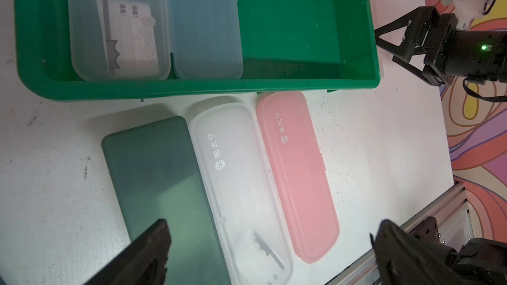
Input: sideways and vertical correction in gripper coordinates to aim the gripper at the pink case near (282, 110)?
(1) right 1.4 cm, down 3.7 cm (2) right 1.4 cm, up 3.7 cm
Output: (1) right 1.4 cm, down 3.7 cm
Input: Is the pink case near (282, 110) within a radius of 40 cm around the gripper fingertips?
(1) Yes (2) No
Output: (1) Yes
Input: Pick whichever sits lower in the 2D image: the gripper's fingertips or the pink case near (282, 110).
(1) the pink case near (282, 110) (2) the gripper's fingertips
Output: (2) the gripper's fingertips
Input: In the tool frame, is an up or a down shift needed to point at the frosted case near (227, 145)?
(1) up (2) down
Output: (2) down
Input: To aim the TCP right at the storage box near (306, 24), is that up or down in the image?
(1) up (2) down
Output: (1) up
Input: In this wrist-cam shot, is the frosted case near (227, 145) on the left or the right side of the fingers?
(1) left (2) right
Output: (1) left
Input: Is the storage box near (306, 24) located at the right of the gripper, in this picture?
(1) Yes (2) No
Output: (1) Yes
